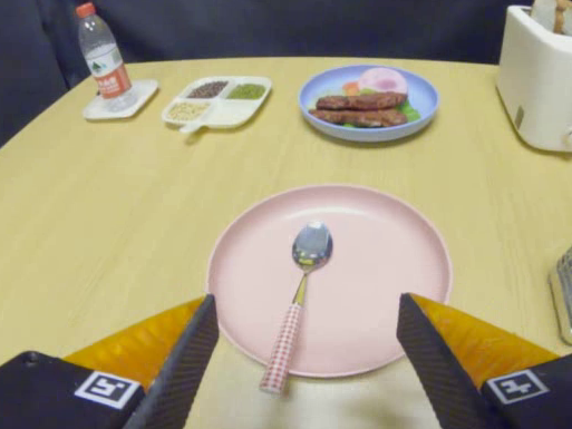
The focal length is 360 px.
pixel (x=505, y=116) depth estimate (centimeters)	44.6
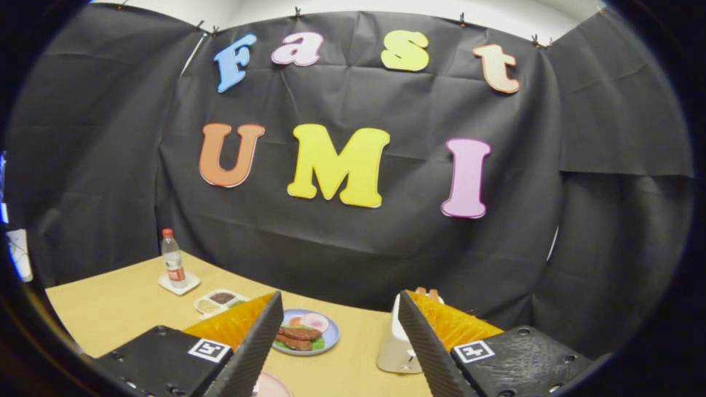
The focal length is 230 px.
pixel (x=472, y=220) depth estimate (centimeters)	70.9
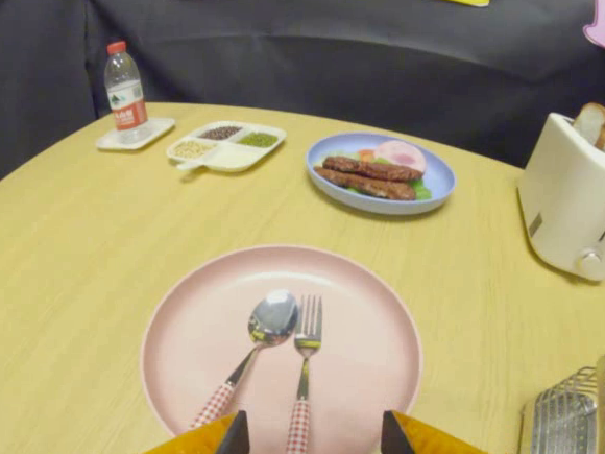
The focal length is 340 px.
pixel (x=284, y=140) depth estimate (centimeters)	56.0
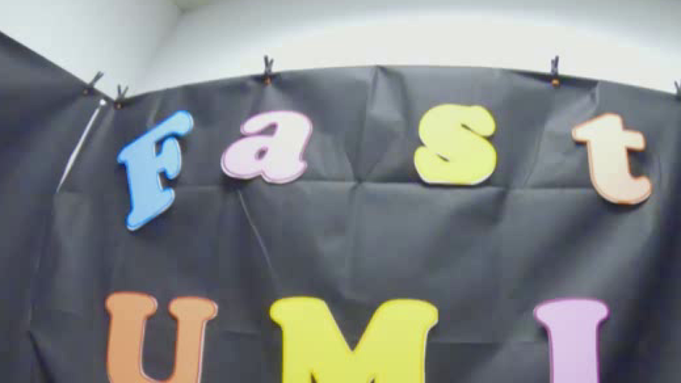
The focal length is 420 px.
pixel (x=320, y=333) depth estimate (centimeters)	76.6
